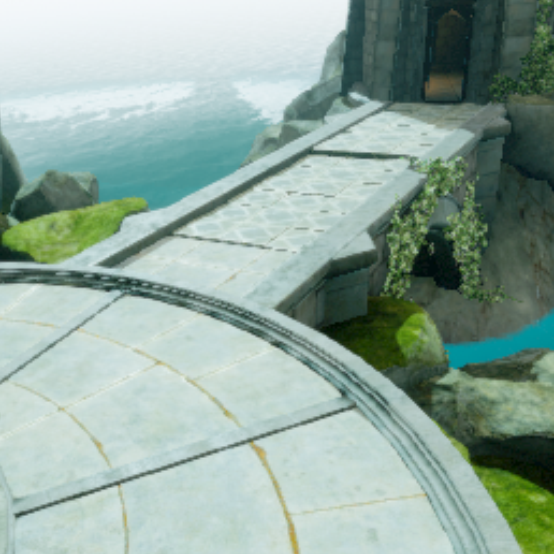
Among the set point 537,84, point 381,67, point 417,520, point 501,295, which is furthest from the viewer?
point 381,67

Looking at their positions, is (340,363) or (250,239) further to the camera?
(250,239)

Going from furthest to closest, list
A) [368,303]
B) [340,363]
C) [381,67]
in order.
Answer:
[381,67], [368,303], [340,363]

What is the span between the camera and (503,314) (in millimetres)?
19657

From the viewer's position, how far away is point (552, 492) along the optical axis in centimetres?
998

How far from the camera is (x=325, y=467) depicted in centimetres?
648

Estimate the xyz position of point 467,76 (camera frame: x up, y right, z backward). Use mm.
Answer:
(5605, 5442, -22299)

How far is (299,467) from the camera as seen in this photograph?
648 centimetres

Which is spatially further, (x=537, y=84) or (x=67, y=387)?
(x=537, y=84)

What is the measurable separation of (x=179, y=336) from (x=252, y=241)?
370 centimetres

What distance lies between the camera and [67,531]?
18.7 feet

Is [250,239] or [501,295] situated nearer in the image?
[250,239]

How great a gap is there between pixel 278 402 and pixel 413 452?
1674 millimetres

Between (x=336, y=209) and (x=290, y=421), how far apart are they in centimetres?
735

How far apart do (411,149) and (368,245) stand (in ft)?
21.7

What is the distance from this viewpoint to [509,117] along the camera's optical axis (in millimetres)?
20380

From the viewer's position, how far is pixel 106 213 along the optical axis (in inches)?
574

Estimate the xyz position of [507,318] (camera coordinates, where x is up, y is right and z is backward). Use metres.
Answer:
(-1.32, 6.25, -19.61)

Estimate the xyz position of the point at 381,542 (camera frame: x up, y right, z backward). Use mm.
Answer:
(-2225, 866, -5524)

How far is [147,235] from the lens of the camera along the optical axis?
1254 cm

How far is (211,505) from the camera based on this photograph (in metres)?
5.99

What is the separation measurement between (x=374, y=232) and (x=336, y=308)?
6.48 ft

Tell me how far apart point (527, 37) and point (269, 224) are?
11.6 m
